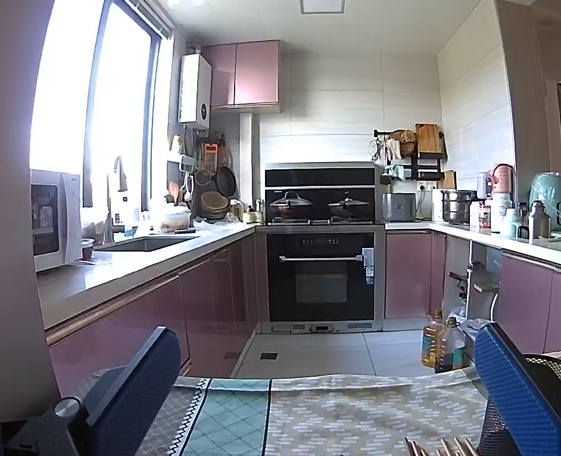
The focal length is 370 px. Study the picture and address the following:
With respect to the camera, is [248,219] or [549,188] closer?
[549,188]

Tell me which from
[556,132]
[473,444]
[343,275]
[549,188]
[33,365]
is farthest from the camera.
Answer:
[556,132]

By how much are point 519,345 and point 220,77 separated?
274.6cm

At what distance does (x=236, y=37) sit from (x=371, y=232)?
186.2cm

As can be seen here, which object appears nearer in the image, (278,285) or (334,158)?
(278,285)

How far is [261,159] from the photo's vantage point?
3066 millimetres

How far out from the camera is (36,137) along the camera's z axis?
49.88 inches

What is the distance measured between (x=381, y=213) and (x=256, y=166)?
1.10 m

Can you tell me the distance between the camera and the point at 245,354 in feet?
7.33

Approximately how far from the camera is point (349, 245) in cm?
249.1

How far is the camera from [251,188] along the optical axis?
3.01 meters

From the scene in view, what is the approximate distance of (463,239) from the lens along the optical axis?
1.90 meters

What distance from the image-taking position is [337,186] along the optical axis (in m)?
2.83

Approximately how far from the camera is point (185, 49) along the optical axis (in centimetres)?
252.5

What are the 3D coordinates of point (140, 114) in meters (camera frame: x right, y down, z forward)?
(-0.961, -0.754, 2.267)

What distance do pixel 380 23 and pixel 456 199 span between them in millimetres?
1424

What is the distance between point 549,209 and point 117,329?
186.2 cm

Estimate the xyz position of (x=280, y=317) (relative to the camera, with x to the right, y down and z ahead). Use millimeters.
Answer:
(-5, 639, 2584)

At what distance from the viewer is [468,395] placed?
383 mm

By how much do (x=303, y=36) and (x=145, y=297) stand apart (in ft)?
8.16

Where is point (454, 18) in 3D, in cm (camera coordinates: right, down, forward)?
(119.5, -151.1, 209.7)

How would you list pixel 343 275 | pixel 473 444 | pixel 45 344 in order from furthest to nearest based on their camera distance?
pixel 343 275 > pixel 45 344 > pixel 473 444

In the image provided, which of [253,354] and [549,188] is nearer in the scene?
[549,188]
